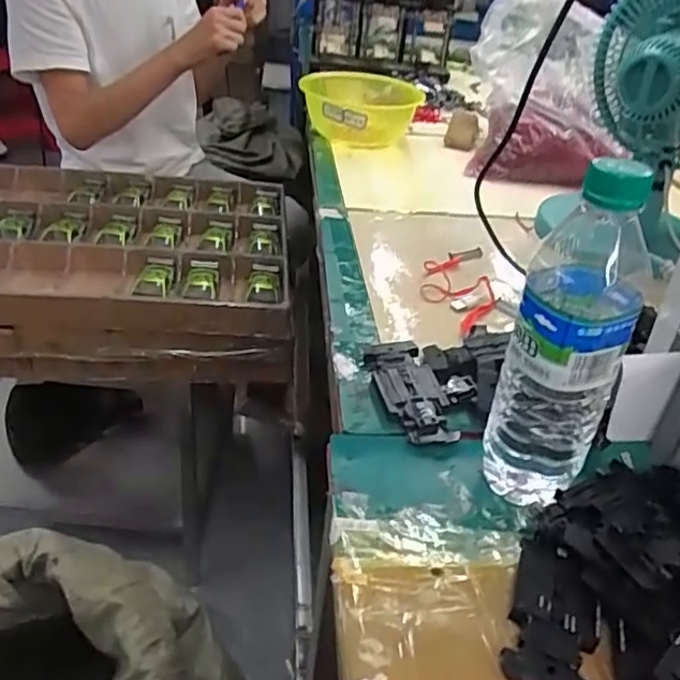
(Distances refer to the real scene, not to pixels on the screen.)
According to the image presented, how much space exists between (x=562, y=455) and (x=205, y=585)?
40.87 inches

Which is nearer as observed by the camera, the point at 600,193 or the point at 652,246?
the point at 600,193

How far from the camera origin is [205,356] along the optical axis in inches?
37.33

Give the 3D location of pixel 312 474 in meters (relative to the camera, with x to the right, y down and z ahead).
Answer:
(-0.053, 0.262, 1.276)

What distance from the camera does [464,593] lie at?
1.235 ft

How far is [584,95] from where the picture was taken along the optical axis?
3.303 ft

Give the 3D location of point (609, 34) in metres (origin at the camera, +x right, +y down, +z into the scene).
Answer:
(0.331, -0.374, 0.803)

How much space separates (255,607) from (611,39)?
1119mm

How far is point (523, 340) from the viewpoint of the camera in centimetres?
38.4

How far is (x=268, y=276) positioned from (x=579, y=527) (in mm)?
684

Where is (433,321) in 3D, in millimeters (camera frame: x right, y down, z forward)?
(90, -18, 625)

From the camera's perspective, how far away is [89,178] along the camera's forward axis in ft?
3.843

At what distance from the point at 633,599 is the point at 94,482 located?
1236mm

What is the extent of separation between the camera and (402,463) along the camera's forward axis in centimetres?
45.9

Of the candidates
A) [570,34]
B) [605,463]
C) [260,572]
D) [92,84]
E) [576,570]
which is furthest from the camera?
[260,572]

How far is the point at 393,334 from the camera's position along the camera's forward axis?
0.599 m

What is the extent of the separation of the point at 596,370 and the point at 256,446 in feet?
4.360

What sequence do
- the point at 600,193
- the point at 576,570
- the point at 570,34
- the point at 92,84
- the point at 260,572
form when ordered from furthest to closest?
the point at 260,572
the point at 92,84
the point at 570,34
the point at 576,570
the point at 600,193

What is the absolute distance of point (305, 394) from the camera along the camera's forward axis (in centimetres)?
134.9

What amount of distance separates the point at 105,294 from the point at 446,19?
98.6cm

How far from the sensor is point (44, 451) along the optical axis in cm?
135.6

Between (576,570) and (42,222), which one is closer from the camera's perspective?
(576,570)

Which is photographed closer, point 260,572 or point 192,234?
point 192,234
